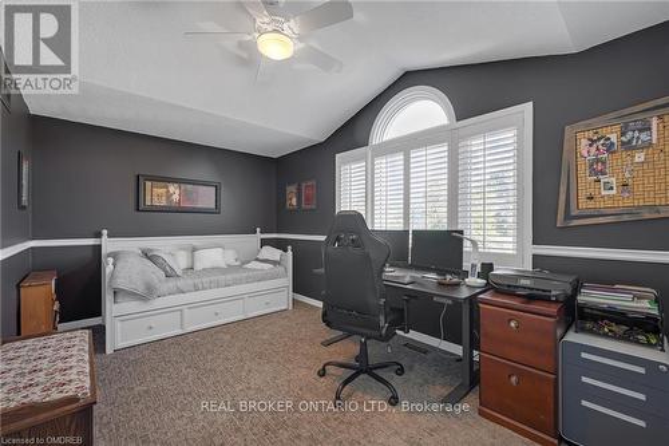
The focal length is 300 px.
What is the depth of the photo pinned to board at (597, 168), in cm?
206.7
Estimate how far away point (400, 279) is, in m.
2.574
